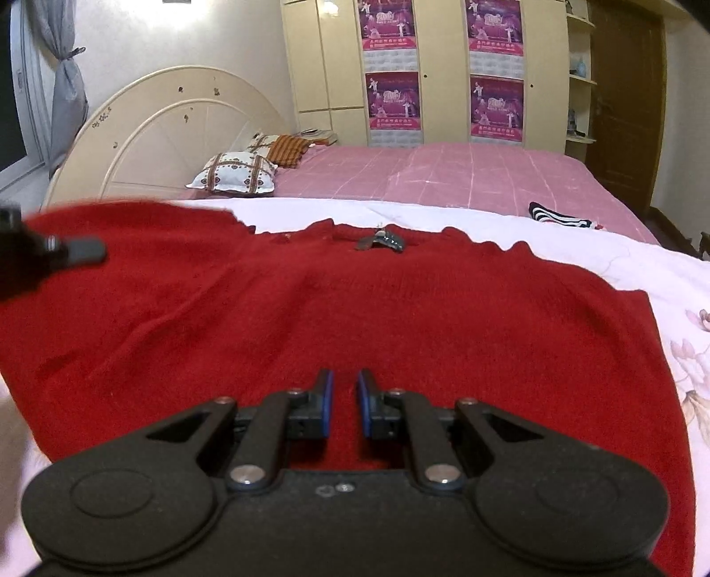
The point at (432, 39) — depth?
1.66 m
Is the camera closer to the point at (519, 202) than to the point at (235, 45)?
yep
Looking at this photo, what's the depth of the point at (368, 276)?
0.20 m
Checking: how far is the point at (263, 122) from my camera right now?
1.90 m
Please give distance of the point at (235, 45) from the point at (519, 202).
1.86 m
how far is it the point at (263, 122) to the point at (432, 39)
1.30 m
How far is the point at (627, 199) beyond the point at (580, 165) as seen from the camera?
0.68 m
